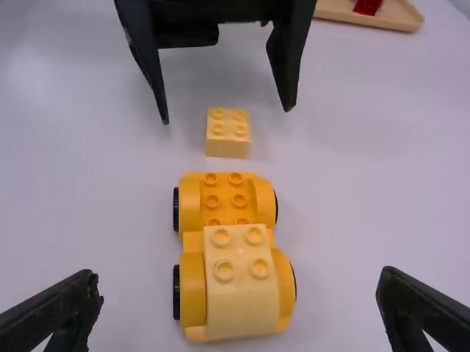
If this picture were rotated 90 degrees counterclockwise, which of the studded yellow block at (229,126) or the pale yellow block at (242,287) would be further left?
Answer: The studded yellow block
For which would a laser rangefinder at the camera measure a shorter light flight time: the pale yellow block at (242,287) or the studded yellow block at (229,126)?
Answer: The pale yellow block
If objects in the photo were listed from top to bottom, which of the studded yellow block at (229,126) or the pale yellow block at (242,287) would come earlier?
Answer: The studded yellow block
